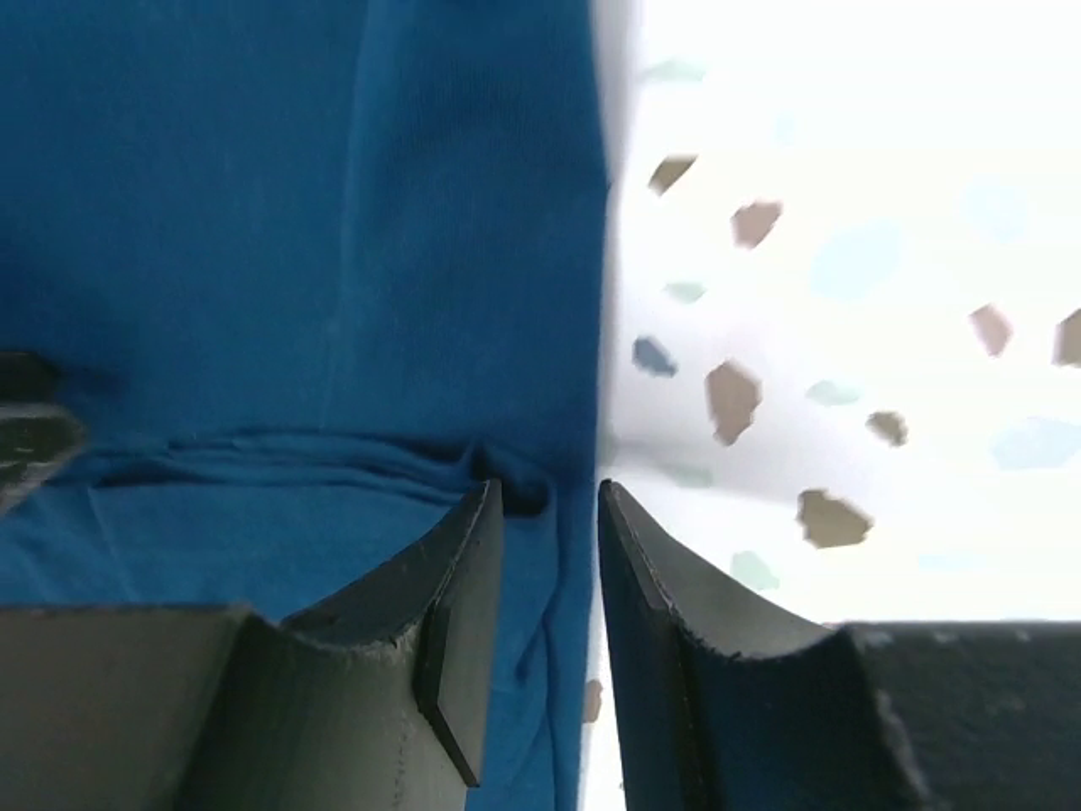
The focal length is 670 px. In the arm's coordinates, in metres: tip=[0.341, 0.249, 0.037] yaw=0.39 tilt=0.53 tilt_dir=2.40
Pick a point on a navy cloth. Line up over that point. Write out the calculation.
Navy cloth: pixel (301, 228)
Spot straight below the gripper: (565, 461)
Error right in the picture ≈ -0.061 m
Error up in the picture ≈ 0.055 m
Picture right, in the arm's axes = (cos(yaw), sin(yaw)) = (cos(0.39), sin(0.39)) = (0.925, 0.380)
Picture up, in the arm's axes = (-sin(yaw), cos(yaw)) = (-0.380, 0.925)
Move = error right · picture right + error up · picture up = -0.061 · (0.925, 0.380) + 0.055 · (-0.380, 0.925) = (-0.077, 0.028) m
New position = tip + move = (0.341, 0.249) + (-0.077, 0.028) = (0.264, 0.277) m
Length of the move = √((-0.077)² + 0.028²) = 0.082 m
Lined up to begin with (within 0.02 m)? 0.082 ≥ 0.02, so no
